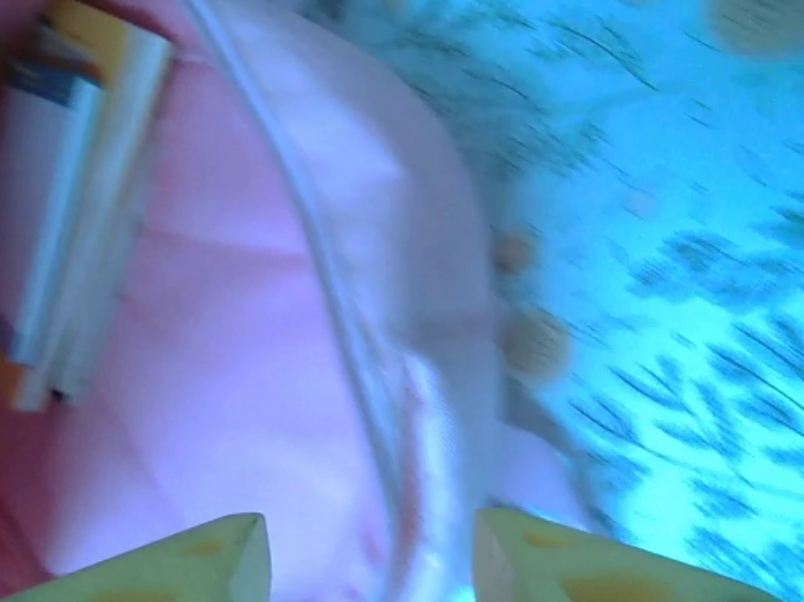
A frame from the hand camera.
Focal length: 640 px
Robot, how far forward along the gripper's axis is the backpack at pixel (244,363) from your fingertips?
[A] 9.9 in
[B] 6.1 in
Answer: [B] 6.1 in
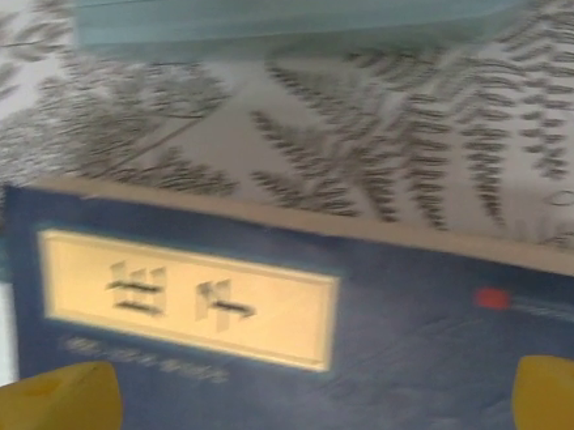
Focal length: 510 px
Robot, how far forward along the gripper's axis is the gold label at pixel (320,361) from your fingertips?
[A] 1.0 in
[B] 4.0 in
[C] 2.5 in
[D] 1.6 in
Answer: [D] 1.6 in
